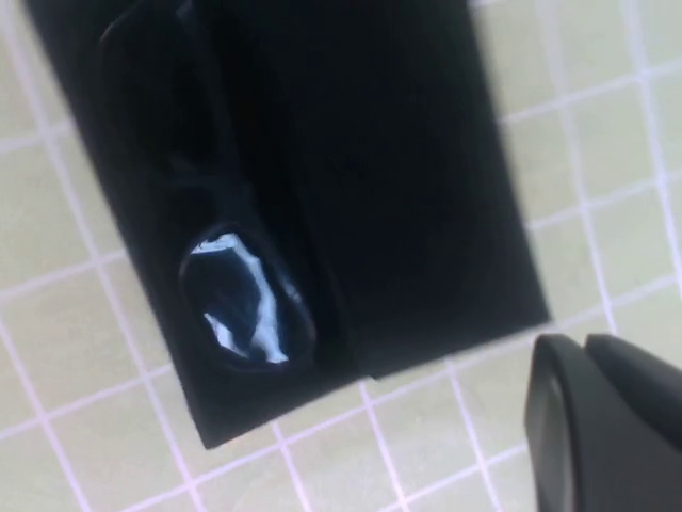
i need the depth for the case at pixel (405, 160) Around 8.6 in.
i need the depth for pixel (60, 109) Around 9.2 in.
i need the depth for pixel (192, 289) Around 8.6 in.
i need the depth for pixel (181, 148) Around 8.3 in.
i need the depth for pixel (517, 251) Around 8.9 in.
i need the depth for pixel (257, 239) Around 8.7 in.
